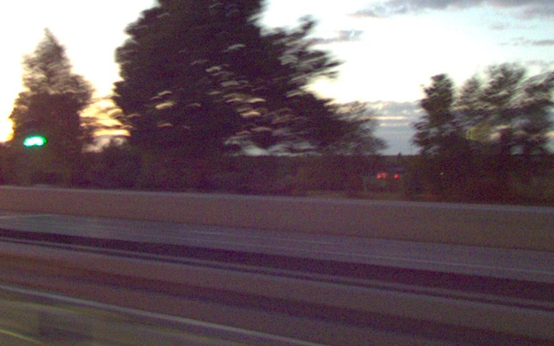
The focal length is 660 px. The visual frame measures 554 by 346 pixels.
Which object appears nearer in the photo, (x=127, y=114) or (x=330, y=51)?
(x=127, y=114)

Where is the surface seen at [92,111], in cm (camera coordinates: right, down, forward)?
(-782, -255, 2728)

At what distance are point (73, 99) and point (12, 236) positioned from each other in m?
15.9

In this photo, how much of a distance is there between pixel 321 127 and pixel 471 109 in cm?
4869

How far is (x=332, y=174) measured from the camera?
259ft

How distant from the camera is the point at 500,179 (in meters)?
68.5

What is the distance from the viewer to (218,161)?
24.2 m

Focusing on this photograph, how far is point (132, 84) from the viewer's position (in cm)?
2579

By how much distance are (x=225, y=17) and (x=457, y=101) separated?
171ft

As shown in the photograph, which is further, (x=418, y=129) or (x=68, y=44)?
(x=418, y=129)

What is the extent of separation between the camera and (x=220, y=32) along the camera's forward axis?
26.6m

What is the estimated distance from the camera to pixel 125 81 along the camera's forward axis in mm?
25875

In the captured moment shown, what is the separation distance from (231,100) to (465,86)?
53166 millimetres

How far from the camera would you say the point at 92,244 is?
38.9 ft

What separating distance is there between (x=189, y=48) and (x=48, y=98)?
7679mm

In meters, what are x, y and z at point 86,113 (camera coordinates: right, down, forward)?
(-8.27, -2.51, 27.79)

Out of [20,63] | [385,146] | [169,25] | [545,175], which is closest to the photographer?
[169,25]

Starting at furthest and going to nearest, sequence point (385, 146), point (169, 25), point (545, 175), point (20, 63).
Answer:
1. point (385, 146)
2. point (545, 175)
3. point (20, 63)
4. point (169, 25)

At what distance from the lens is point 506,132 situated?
227 ft

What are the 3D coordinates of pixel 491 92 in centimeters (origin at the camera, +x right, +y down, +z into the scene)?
(2041, -769, 6984)

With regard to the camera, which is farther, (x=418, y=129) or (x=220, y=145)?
(x=418, y=129)

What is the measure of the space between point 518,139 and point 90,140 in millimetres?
51804

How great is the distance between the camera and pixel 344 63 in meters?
28.7
